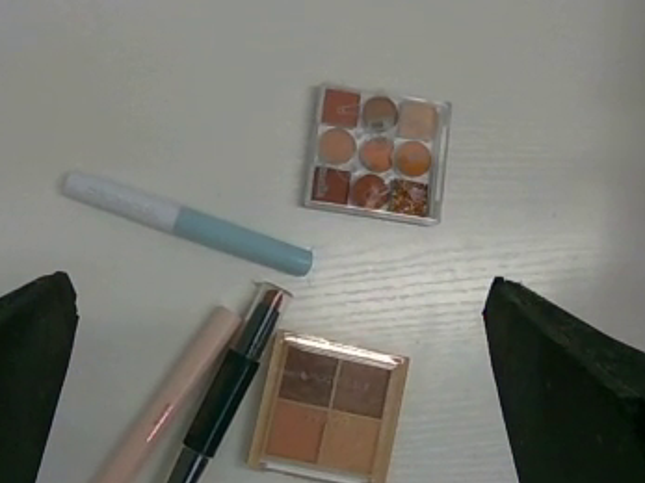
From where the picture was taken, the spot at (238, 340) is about 13.8 inches away.
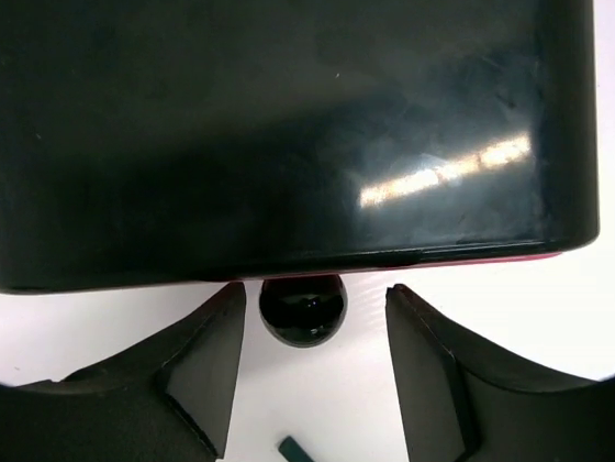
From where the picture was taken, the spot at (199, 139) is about 4.5 inches away.
